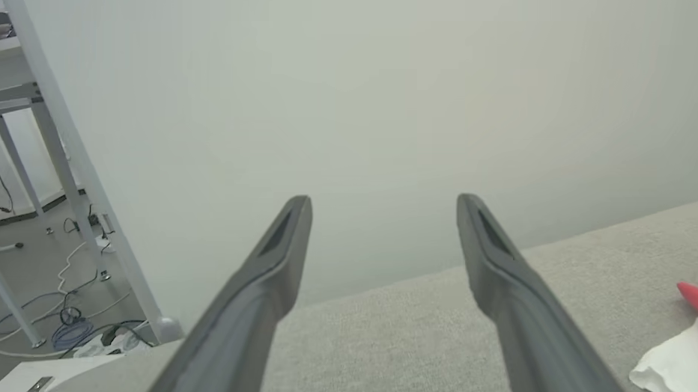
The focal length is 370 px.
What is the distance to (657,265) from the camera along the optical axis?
34.7 centimetres

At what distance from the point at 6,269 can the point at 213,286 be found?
74.25 inches

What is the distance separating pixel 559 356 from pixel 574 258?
404 mm

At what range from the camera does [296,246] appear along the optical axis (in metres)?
0.089

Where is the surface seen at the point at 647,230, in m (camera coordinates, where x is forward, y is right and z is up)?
(0.421, 0.365, -0.042)

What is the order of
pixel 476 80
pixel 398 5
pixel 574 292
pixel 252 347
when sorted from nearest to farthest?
1. pixel 252 347
2. pixel 574 292
3. pixel 398 5
4. pixel 476 80

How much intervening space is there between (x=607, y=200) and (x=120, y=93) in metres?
0.866

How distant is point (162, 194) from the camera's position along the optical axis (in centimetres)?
59.8

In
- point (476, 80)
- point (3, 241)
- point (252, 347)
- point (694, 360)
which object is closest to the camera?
point (252, 347)

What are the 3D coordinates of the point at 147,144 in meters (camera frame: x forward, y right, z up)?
(0.565, -0.308, 0.080)

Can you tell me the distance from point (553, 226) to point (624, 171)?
0.171 meters

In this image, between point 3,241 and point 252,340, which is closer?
point 252,340

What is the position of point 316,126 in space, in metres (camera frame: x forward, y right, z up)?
(0.575, -0.051, 0.111)

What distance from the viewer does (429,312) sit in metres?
0.363

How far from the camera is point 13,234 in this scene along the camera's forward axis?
2.236 meters

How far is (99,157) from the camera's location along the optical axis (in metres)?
0.568

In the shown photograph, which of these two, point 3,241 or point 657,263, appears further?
point 3,241

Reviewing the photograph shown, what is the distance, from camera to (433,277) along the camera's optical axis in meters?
0.433

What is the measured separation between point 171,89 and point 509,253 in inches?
22.39

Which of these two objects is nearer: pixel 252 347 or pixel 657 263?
pixel 252 347

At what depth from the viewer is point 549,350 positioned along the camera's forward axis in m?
0.062

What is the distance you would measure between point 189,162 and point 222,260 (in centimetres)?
18.3

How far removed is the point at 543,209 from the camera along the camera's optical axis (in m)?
0.673
